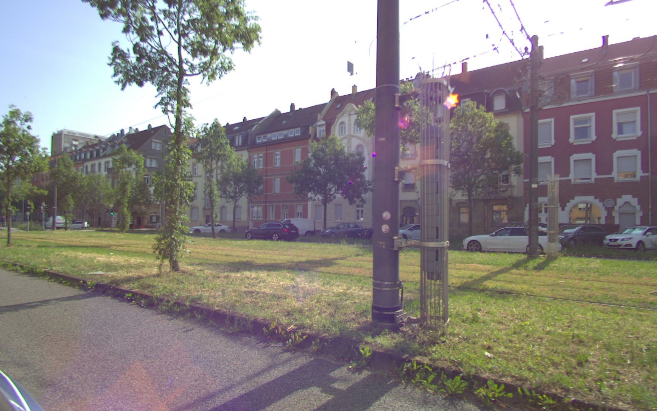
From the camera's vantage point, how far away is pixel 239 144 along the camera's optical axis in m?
55.2

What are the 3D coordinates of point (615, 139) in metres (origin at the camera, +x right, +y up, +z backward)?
(21.80, 4.91, -29.35)

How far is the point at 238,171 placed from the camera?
132ft

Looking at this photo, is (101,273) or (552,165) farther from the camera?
(552,165)

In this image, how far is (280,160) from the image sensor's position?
50.3 meters

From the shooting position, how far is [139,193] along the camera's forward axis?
5665cm

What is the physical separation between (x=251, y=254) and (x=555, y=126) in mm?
28308

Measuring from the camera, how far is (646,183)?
92.7ft

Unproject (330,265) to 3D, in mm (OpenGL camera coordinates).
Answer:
(60, -1849, -11900)

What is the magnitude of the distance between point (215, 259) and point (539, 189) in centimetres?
1230

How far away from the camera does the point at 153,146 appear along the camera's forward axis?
75.8m

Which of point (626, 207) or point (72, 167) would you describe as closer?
point (626, 207)

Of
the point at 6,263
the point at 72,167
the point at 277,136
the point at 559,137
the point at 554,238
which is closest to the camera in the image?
the point at 6,263

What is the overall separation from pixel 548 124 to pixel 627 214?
8.90m

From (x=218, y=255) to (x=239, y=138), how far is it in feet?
139

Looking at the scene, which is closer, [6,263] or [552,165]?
[6,263]

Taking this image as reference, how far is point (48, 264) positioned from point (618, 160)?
118 ft

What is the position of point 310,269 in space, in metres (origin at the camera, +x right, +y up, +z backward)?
(-0.54, -1.76, -10.74)

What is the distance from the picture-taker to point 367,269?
35.2 feet

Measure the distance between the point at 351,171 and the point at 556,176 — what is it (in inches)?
663

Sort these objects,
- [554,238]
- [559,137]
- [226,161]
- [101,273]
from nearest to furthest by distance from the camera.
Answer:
[101,273]
[554,238]
[226,161]
[559,137]

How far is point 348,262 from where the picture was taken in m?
13.1

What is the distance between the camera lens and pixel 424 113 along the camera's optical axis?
15.0 ft
